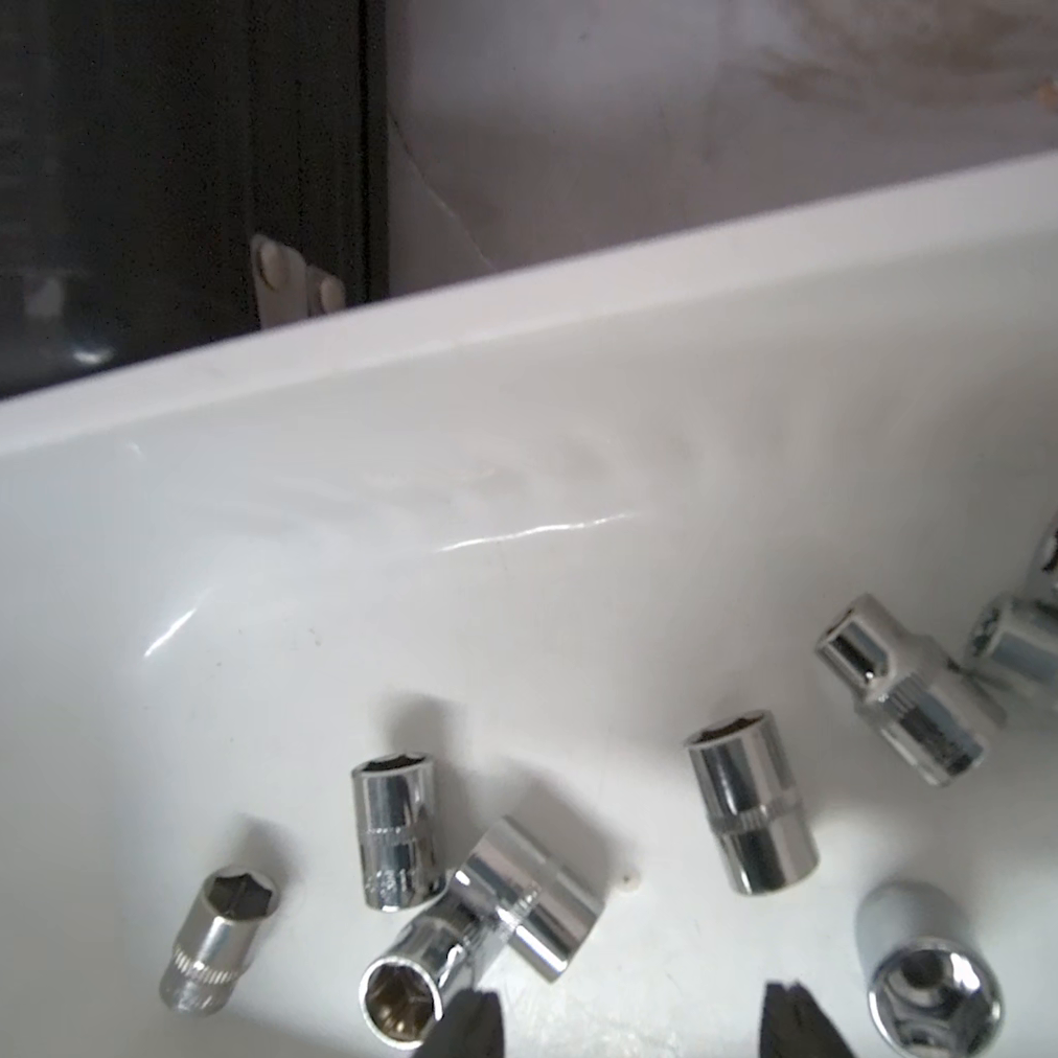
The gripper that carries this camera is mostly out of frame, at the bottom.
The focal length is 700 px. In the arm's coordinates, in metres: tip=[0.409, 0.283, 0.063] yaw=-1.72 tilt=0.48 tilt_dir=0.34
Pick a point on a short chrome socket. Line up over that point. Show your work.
Short chrome socket: at (1042, 660)
Going straight down, the gripper lands at: (689, 899)
Error right in the image ≈ 0.057 m
Error up in the image ≈ 0.045 m
Image right, in the arm's axes = (cos(yaw), sin(yaw)) = (cos(-1.72), sin(-1.72)) = (-0.149, -0.989)
Image up, in the arm's axes = (-sin(yaw), cos(yaw)) = (0.989, -0.149)
Move = error right × image right + error up × image up = 0.057 × (-0.149, -0.989) + 0.045 × (0.989, -0.149) = (0.036, -0.063) m
Goal = tip + move = (0.409, 0.283) + (0.036, -0.063) = (0.445, 0.220) m
Length of the move = √(0.036² + (-0.063)²) = 0.073 m
Lined up to begin with (within 0.02 m)? 0.073 ≥ 0.02, so no
